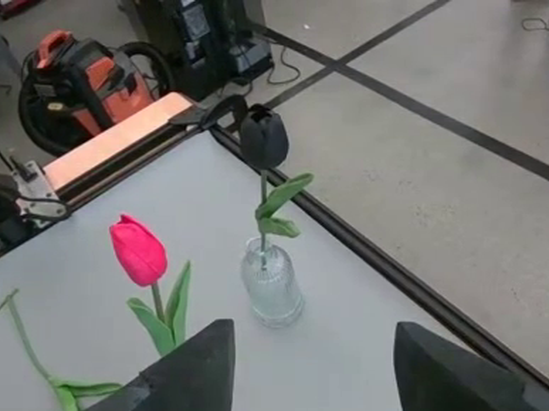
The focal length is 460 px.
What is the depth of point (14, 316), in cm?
65.4
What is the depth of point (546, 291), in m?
1.442
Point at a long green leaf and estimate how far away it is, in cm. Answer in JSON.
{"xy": [156, 330], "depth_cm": 30.2}
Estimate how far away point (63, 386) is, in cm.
56.8
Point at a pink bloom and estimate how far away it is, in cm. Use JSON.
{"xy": [138, 247], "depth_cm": 27.4}
